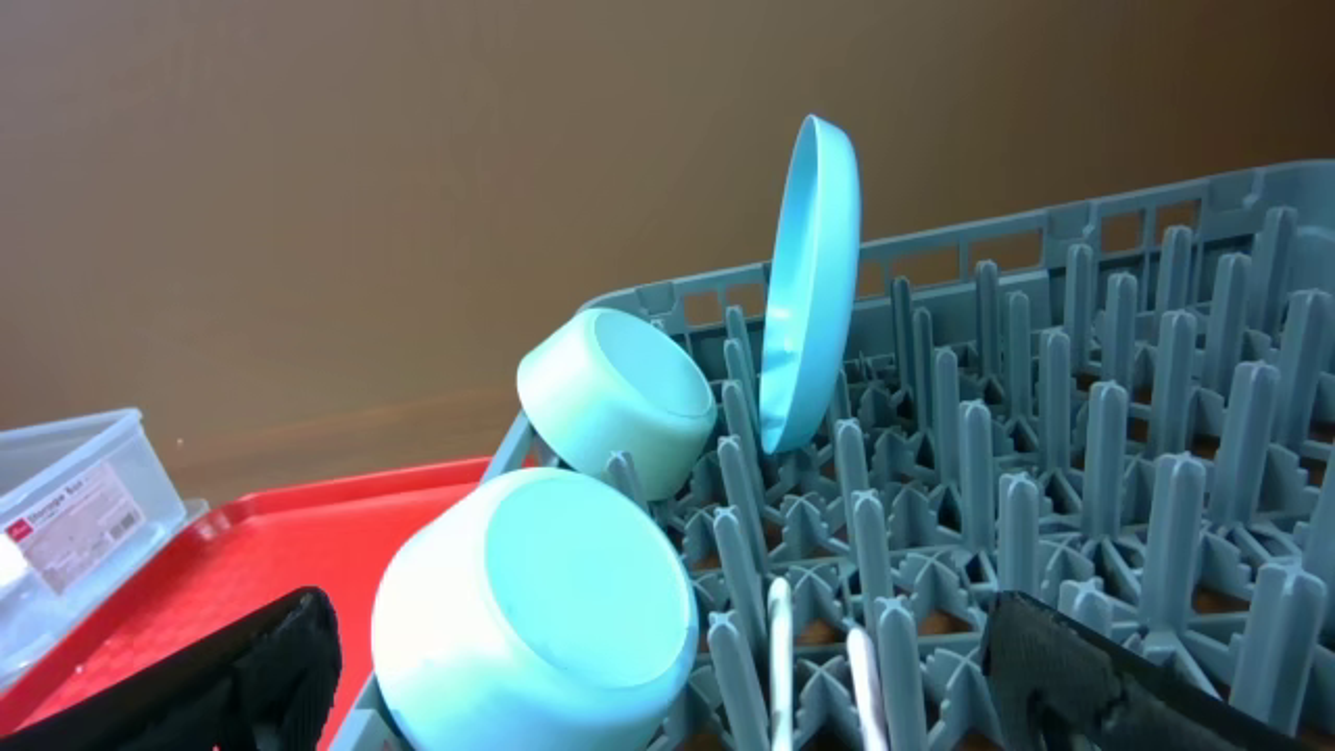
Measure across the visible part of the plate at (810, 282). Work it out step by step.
Real size ~ 15.5 cm
Opposite edges: (790, 450), (833, 125)
Size in the image = sqrt((833 - 790)**2 + (450 - 125)**2) = 328 px
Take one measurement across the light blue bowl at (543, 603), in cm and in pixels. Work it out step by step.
Real size ~ 11.0 cm
Opposite edges: (374, 609), (695, 609)
Size in the image = 695 - 374 = 321 px
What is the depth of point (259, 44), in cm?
54.5
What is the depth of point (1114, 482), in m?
0.291
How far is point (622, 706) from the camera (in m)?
0.205
